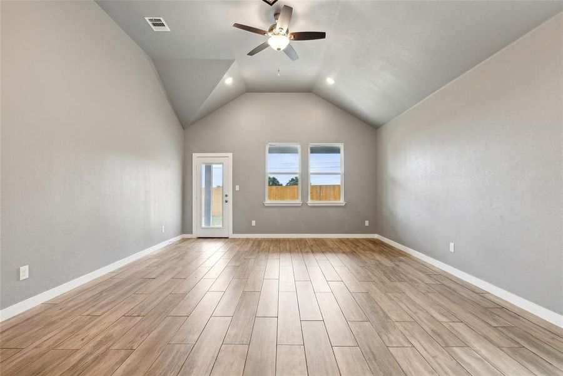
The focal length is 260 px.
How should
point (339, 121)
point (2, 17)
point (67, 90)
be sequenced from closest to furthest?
point (2, 17), point (67, 90), point (339, 121)

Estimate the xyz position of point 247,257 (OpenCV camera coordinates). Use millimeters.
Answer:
(-576, 1167, 4449)

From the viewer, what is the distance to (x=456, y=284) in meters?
3.11

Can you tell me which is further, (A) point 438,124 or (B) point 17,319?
(A) point 438,124

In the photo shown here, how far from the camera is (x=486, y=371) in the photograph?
1571 mm

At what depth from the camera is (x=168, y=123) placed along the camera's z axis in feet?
17.9

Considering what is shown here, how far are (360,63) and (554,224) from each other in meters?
3.26

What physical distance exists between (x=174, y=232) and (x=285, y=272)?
10.9 feet

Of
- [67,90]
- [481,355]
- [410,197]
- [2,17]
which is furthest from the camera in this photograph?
[410,197]

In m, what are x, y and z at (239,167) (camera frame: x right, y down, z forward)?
(-1.02, -0.51, 6.36)

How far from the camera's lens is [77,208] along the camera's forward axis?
3031 mm

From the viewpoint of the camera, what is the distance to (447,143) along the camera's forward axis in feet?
12.0

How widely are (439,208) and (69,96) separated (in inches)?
194

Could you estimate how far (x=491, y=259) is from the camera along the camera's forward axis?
9.37 feet

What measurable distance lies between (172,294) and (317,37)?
352 cm

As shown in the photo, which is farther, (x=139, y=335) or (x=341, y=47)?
(x=341, y=47)

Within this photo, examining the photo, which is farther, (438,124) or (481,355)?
(438,124)

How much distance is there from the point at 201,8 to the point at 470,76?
3.50 m

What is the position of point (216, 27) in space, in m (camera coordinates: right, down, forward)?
(-0.95, -2.35, 3.88)

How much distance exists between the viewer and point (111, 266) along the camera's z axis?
3.61 meters

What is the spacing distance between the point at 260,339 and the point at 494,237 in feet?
8.76

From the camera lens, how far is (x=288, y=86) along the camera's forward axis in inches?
240

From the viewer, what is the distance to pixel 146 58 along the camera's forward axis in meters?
4.53
